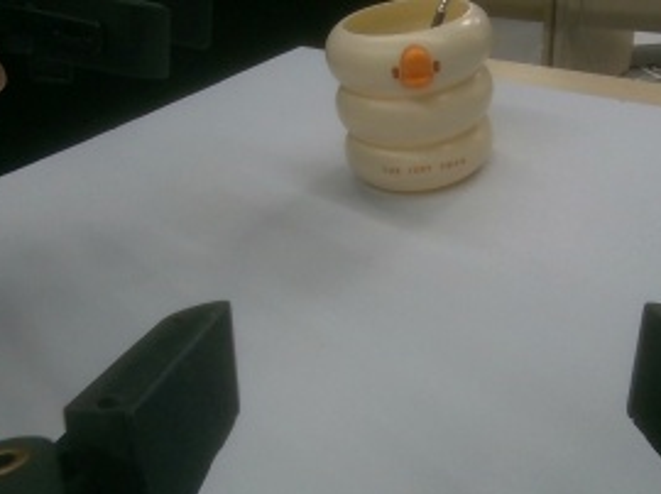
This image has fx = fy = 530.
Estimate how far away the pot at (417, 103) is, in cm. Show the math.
Actual size: about 9.6 cm
Edges: (336, 96), (490, 96)
Size in pixels = 490 - 336 = 154 px
Depth = focal length * actual size / size in pixels = 530 * 9.6 / 154 = 33.0 cm
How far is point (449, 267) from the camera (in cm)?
29.2
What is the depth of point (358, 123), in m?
0.334
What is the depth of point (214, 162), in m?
0.427
